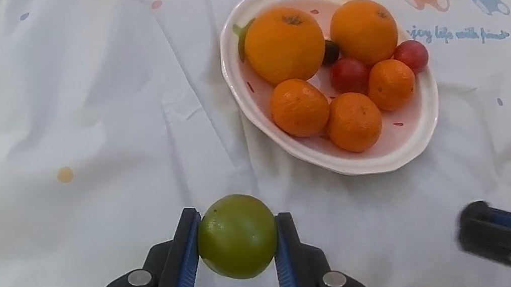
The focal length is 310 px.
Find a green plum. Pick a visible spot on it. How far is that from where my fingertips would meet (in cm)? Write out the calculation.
Where the fingertips would meet: at (234, 222), depth ≈ 13.1 cm
Green plum: at (237, 233), depth ≈ 10.4 cm
Forward = object depth - fingertip depth = 10.4 - 13.1 = -2.7 cm
Right of the fingertips ≈ 0.1 cm
Down from the fingertips ≈ -0.3 cm
Straight-line distance = sqrt(forward^2 + right^2 + down^2) = sqrt((-2.7)^2 + 0.1^2 + (-0.3)^2) = 2.7 cm
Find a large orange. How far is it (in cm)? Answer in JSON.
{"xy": [284, 43], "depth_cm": 20.9}
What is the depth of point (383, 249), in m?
0.196
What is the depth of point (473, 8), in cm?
31.5
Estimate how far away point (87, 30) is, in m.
0.226
